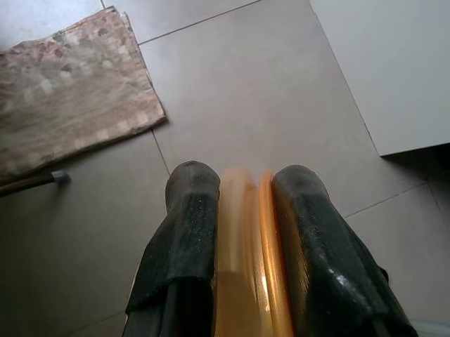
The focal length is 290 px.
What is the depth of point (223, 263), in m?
0.07
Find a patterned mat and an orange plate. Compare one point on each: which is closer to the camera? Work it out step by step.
Patterned mat: at (71, 83), depth ≈ 69.9 cm
Orange plate: at (246, 246), depth ≈ 7.9 cm
Compare the depths: 7.9 < 69.9
Closer to the camera: orange plate
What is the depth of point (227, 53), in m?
0.72
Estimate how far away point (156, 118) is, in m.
0.69
